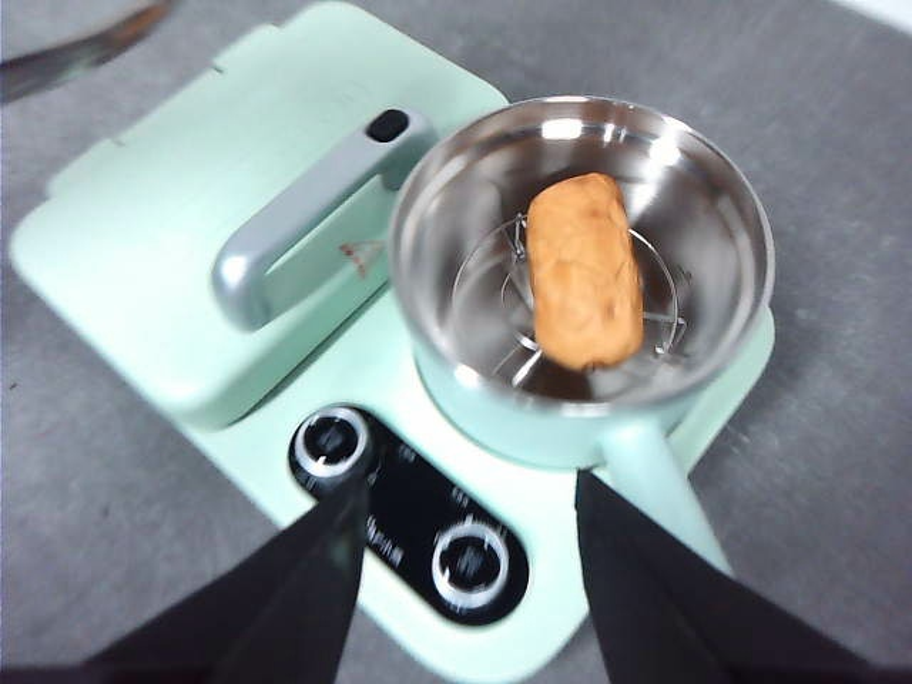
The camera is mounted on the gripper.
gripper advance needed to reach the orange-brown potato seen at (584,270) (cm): 15
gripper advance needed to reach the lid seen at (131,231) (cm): 23
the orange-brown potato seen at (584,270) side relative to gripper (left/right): right
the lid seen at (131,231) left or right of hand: left
